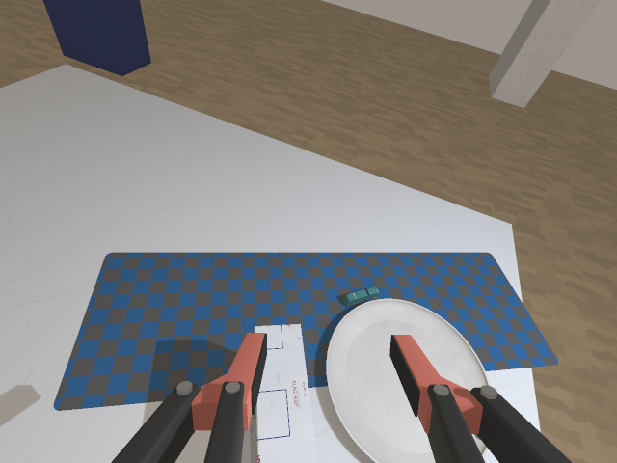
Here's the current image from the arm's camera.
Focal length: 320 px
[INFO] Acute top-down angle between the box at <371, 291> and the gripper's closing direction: 22°
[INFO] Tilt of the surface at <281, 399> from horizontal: 0°
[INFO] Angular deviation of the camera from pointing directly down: 43°
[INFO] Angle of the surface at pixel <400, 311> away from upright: 66°
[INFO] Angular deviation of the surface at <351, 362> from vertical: 90°
